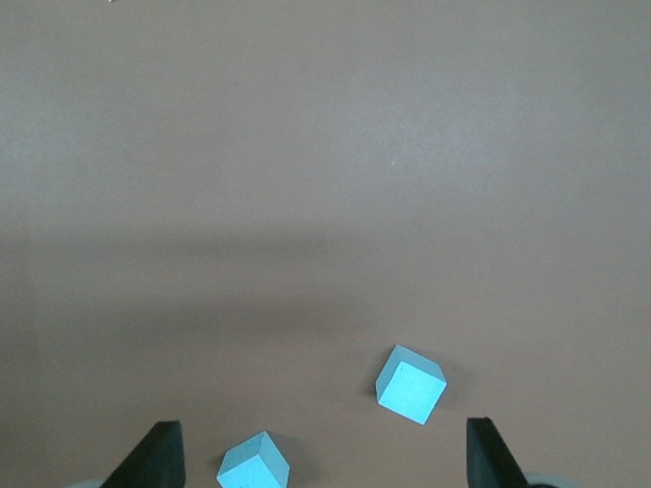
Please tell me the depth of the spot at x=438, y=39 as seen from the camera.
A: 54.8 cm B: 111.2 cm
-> A
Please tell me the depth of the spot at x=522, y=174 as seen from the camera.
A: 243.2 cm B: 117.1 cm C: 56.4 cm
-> C
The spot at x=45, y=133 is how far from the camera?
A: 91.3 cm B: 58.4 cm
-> B
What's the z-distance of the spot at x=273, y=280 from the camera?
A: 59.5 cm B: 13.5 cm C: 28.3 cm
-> A
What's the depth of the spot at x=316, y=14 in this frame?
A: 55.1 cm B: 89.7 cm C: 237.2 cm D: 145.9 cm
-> A
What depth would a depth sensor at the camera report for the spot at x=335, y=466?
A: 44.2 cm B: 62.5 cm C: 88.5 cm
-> B
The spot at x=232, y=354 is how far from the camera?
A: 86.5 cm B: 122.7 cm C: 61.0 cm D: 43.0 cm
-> C
